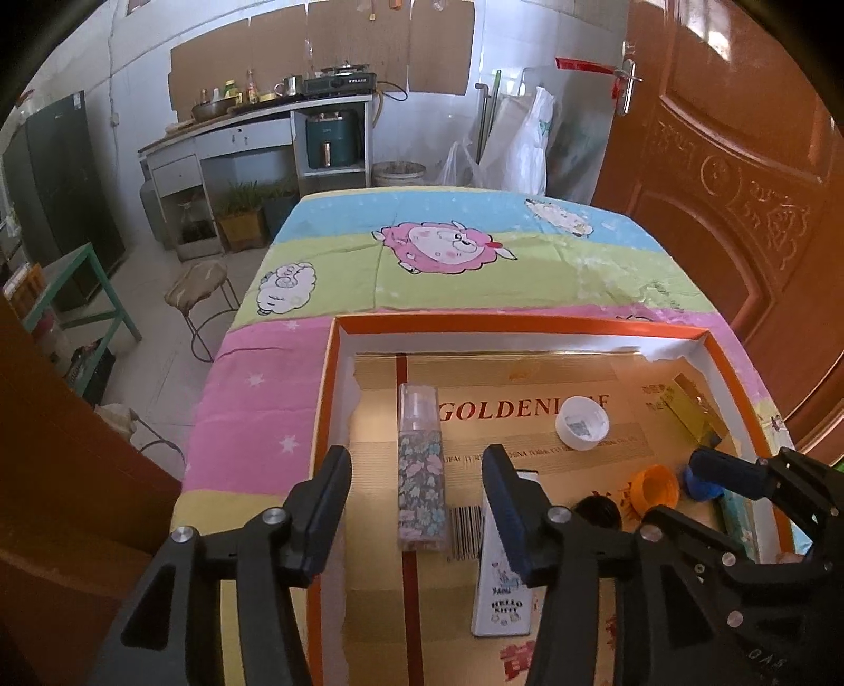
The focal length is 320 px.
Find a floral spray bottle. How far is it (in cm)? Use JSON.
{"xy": [421, 475], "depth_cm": 12.8}
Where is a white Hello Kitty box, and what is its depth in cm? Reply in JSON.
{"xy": [501, 597], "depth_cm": 10.5}
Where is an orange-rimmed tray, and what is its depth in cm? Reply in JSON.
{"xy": [528, 322], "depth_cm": 18.6}
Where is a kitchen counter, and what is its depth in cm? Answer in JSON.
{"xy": [253, 116], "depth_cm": 92.0}
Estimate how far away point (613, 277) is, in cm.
28.5
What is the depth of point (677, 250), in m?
0.535
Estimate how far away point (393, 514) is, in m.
0.138
